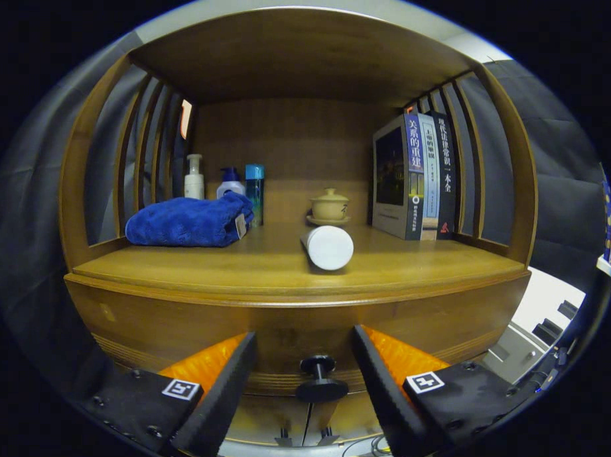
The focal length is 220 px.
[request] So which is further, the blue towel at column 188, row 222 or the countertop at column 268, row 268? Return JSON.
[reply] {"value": "blue towel"}
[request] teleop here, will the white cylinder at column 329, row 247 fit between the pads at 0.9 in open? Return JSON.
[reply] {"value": false}
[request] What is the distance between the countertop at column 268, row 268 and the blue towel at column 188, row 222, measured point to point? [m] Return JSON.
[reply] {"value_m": 0.158}
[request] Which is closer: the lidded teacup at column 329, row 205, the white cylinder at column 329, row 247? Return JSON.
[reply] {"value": "white cylinder"}
